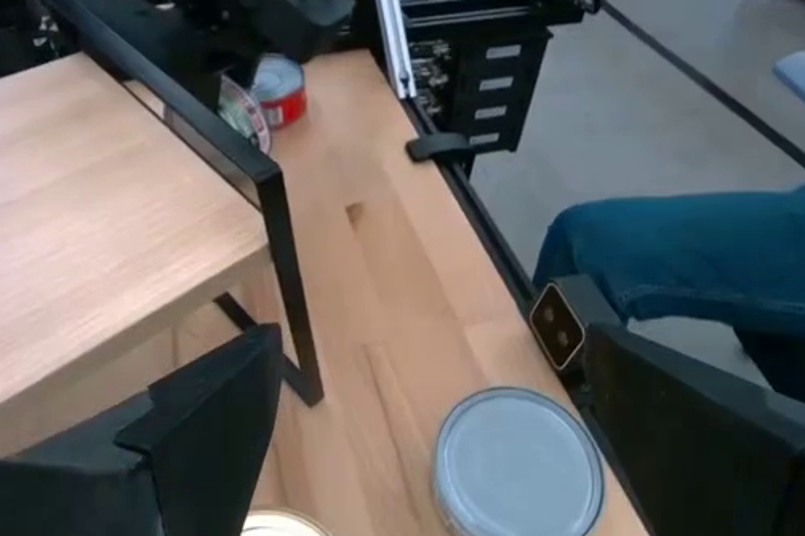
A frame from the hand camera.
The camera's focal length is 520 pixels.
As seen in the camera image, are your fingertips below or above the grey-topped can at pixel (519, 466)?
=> Above.
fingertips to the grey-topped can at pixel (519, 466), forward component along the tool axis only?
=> 11.7 cm.
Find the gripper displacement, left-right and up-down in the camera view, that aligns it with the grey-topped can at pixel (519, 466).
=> Right: 6.1 cm; down: 13.3 cm.
